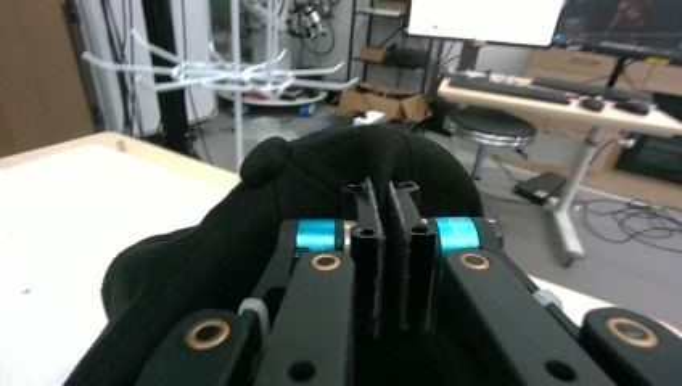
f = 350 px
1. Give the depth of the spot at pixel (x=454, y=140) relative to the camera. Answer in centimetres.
Looks like 174 centimetres.
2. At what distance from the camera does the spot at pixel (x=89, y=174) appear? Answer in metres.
The camera is 0.54 metres from the spot at pixel (x=89, y=174).
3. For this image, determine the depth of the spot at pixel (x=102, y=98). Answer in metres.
It's 1.75 metres away.
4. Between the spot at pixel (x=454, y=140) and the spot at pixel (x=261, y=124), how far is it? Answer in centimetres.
Around 153 centimetres, point to point.
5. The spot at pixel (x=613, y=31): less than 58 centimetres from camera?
no
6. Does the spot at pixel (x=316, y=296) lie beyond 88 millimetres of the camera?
no
